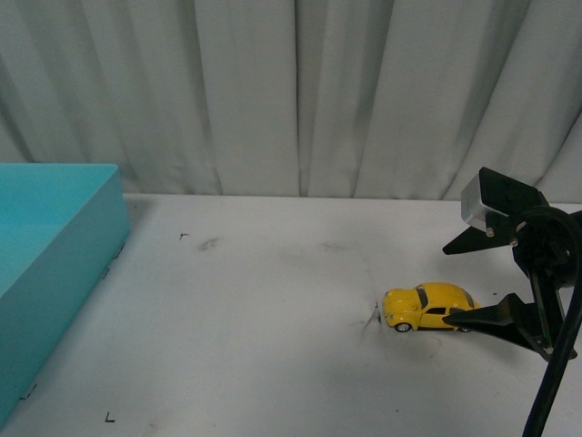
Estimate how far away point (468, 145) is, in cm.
51.4
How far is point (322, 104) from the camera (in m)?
0.47
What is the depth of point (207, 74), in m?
0.45
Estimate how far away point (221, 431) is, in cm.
30.5
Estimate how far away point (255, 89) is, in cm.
46.3
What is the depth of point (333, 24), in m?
0.41
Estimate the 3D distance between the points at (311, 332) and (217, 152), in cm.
29.7
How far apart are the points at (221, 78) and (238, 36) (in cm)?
5.5
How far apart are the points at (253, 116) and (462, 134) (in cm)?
29.9
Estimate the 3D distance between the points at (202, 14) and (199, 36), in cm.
3.0
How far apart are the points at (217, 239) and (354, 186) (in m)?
0.23
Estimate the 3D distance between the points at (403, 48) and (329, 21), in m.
0.09
